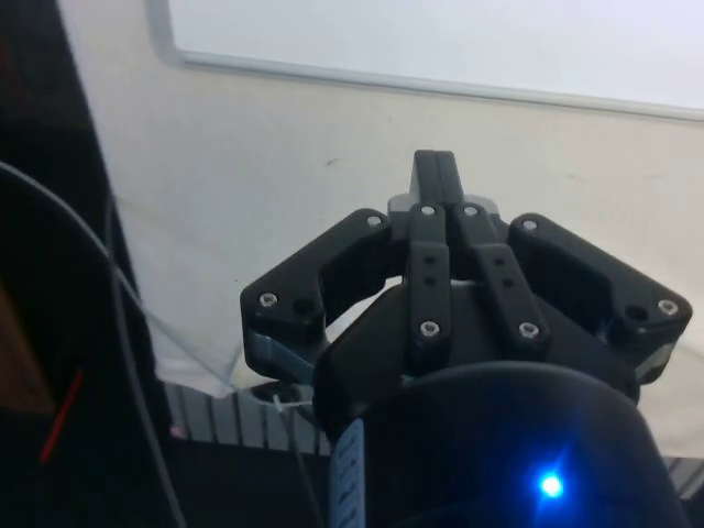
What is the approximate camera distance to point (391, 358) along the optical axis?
0.148m

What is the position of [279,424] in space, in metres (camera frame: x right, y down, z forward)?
(-0.111, 0.223, 1.005)

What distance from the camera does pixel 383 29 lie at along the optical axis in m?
0.536

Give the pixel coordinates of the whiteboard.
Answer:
[462, 45]

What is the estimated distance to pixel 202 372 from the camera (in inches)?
35.53

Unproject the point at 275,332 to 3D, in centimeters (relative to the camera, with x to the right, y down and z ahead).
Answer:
(-1.9, 1.4, 16.5)

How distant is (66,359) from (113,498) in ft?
0.843

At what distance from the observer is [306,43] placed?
0.551 metres

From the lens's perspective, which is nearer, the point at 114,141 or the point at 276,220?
the point at 114,141

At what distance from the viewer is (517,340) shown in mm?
139

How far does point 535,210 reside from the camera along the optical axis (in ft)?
2.160

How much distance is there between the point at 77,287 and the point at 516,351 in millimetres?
1221

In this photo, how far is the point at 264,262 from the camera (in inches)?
29.53

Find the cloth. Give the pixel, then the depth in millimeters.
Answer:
[287, 187], 669 millimeters

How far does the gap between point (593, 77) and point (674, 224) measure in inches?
7.54

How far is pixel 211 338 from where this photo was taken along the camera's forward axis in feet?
2.806

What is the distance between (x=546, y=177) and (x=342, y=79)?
0.694 feet

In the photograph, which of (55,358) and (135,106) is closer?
(135,106)

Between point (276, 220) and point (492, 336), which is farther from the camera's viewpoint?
point (276, 220)
